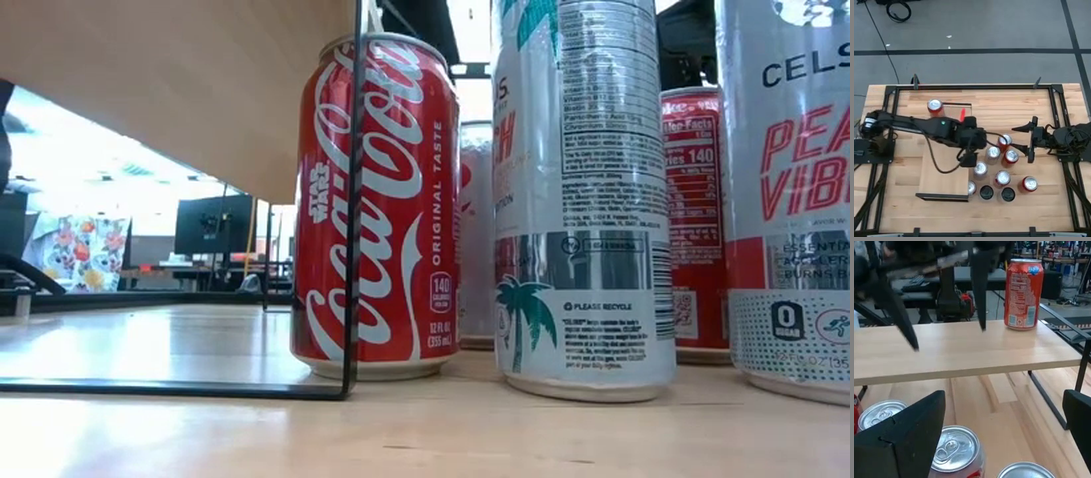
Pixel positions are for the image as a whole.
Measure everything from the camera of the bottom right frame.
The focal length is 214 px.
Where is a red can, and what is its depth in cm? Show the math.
Position in the image: (1024, 294)
Opposite edges: (1020, 329), (1026, 259)
Size in pixels = sqrt((1026 - 1020)^2 + (329 - 259)^2) = 70 px
Physical size: about 12.1 cm
Depth = focal length * physical size / size in pixels = 214 * 12.1 / 70 = 37.0 cm
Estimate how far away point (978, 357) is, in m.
0.32
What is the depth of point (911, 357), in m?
0.32
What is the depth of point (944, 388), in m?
0.49
